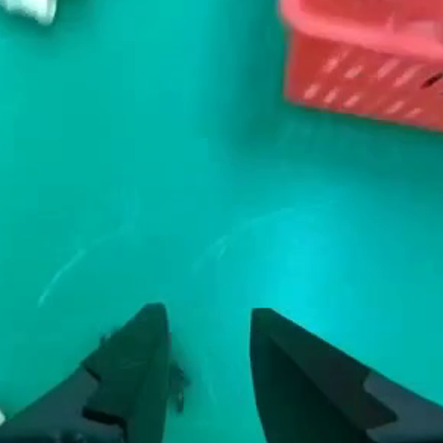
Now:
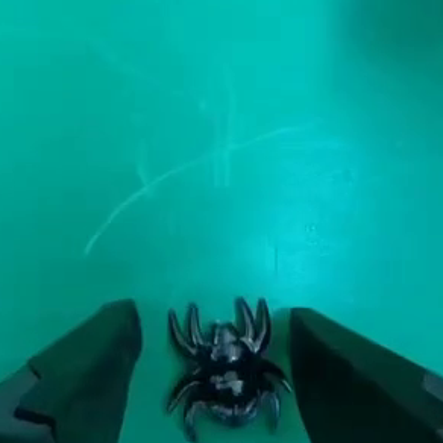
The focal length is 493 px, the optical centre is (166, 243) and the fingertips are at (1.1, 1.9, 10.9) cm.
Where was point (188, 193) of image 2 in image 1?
[110, 254]
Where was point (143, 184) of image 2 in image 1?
[76, 252]
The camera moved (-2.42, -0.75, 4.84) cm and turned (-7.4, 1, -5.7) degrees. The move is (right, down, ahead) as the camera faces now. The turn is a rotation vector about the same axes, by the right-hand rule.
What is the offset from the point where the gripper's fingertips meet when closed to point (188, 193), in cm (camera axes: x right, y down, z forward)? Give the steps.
Match in image 1: (110, 254)
Lens distortion: small
Corrected for the turn = (110, 254) rotated by (7.4, -1, 5.7) degrees = (103, 184)
Shift in x = 103 - 188 = -85 px
Pixels from centre = 103 - 166 = -63 px
Depth = (focal length × move right - pixels from centre × move ahead) / shift = (493 × (-2.42) - (-63) × 4.84) / (-85) = (-1193.06 - (-304.92)) / (-85) = -888.14 / (-85) = 10.4 cm
Right of the camera = (x - centre x) × depth / focal length = (188 - 166) × 10.4 / 493 = 0.5 cm
Down from the camera = (y - centre y) × depth / focal length = (193 - 243) × 10.4 / 493 = -1.1 cm
Offset = (right, down, depth) - fingertips = (0.5, -1.1, 10.4) - (1.1, 1.9, 10.9) = (-0.6, -3.0, -0.5) cm
Would closing now pinch that exact spot? no
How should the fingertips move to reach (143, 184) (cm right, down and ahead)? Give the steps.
Match in image 1: (76, 252)
Lens distortion: small
Corrected for the turn = (76, 252) rotated by (7.4, -1, 5.7) degrees = (69, 179)
Shift in x = 69 - 143 = -74 px
Pixels from centre = 69 - 166 = -97 px
Depth = (focal length × move right - pixels from centre × move ahead) / shift = (493 × (-2.42) - (-97) × 4.84) / (-74) = (-1193.06 - (-469.48)) / (-74) = -723.58 / (-74) = 9.8 cm
Right of the camera = (x - centre x) × depth / focal length = (143 - 166) × 9.8 / 493 = -0.5 cm
Down from the camera = (y - centre y) × depth / focal length = (184 - 243) × 9.8 / 493 = -1.2 cm
Offset = (right, down, depth) - fingertips = (-0.5, -1.2, 9.8) - (1.1, 1.9, 10.9) = (-1.6, -3.1, -1.1) cm
Would closing now pinch that exact spot? no
